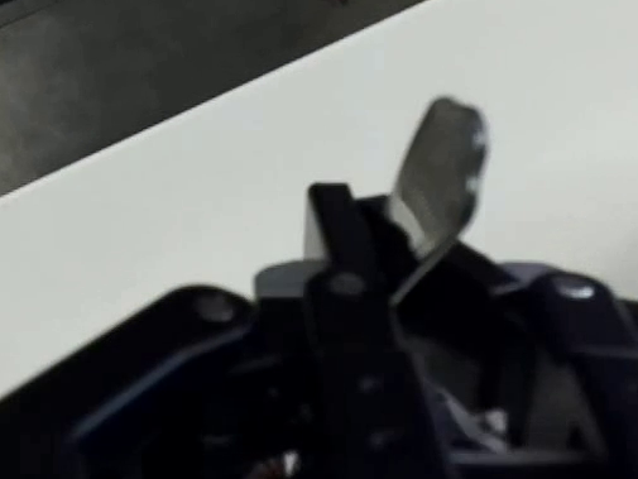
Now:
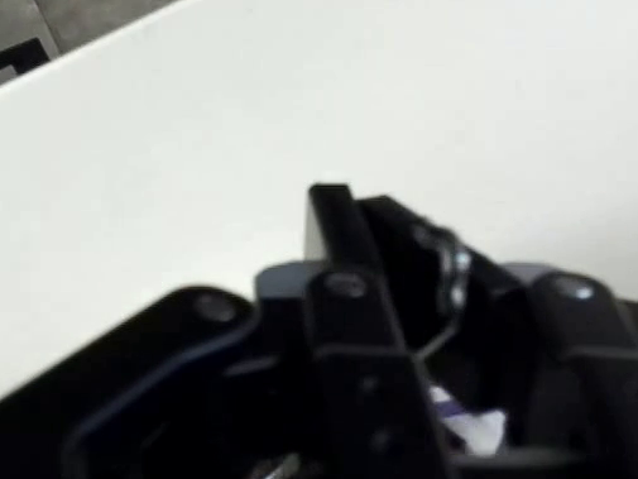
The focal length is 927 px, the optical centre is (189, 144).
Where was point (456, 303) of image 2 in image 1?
on the gripper
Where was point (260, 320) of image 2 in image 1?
on the gripper
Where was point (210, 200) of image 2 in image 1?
hidden
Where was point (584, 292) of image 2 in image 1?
on the gripper
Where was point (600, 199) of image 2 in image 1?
hidden
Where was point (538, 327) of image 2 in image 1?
on the gripper
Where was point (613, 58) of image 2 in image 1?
hidden
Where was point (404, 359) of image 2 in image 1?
on the gripper
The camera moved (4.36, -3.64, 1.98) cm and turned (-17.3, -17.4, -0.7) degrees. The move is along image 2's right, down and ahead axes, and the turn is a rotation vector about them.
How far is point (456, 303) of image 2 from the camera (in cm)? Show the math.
Match in image 1: it moves with the camera, so can't triangulate
Depth ≈ 12.5 cm
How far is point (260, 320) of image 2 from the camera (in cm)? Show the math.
Match in image 1: it moves with the camera, so can't triangulate
Depth ≈ 12.6 cm
